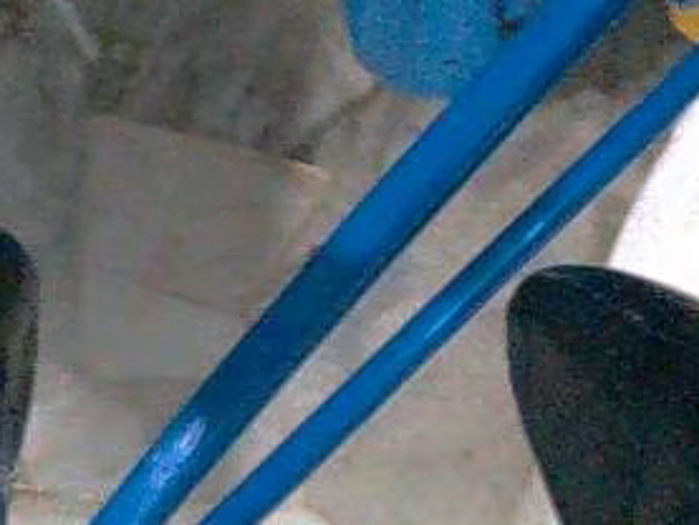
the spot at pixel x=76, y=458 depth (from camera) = 91 centimeters
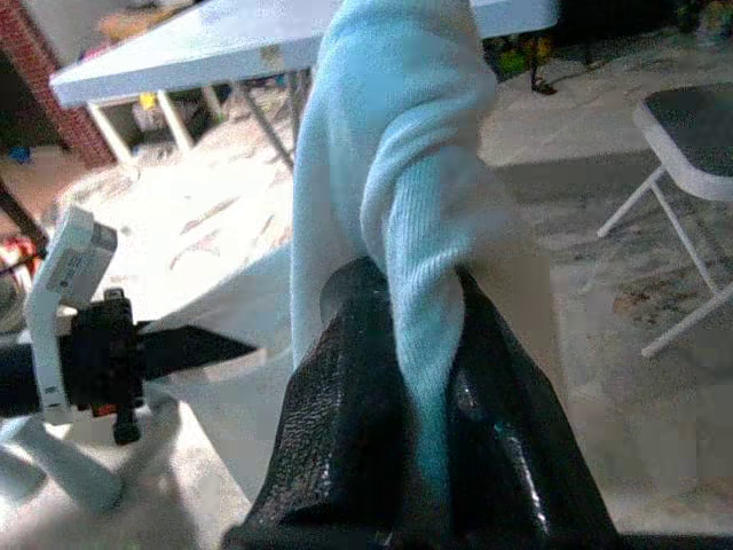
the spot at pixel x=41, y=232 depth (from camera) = 153 centimeters
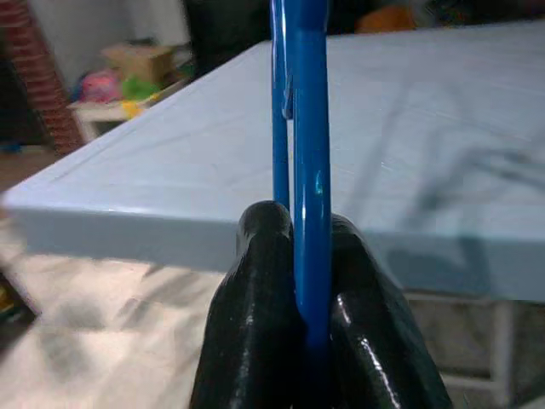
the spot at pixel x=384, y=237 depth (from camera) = 19 centimeters
